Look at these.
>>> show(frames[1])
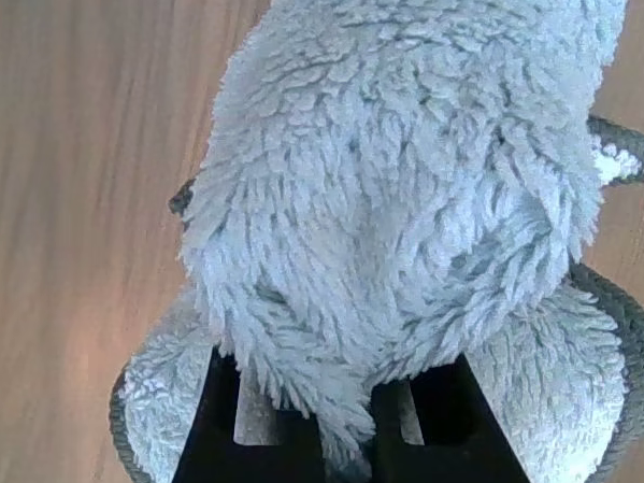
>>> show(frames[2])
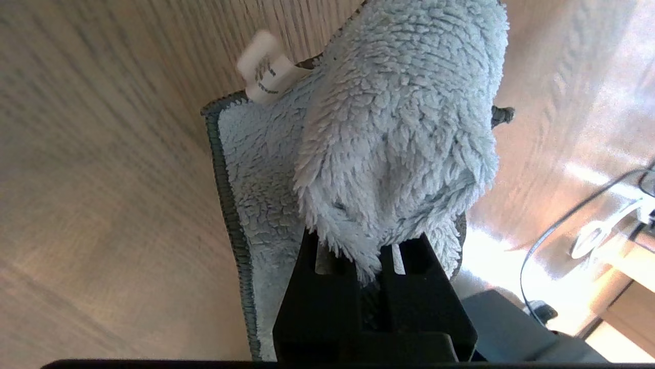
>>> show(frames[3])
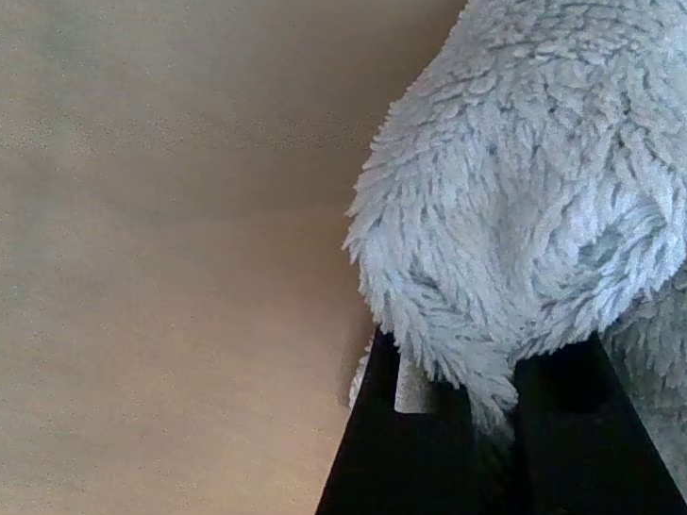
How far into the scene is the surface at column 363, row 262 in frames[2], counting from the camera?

Approximately 92 millimetres

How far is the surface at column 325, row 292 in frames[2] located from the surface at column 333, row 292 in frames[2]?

Approximately 2 millimetres

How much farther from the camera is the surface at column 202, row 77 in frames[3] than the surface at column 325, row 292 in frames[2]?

63 millimetres

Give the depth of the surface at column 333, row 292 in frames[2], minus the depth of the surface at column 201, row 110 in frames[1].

-238 millimetres

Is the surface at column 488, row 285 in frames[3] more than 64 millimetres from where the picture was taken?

Yes

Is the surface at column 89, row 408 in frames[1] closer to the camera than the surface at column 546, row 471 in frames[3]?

No

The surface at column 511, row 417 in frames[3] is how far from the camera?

Approximately 87 millimetres

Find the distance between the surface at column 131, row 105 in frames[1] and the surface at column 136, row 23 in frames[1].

Approximately 37 millimetres

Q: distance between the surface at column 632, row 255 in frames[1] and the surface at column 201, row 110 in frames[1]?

Approximately 211 millimetres

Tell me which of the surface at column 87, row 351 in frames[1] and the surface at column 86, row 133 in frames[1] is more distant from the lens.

The surface at column 87, row 351 in frames[1]

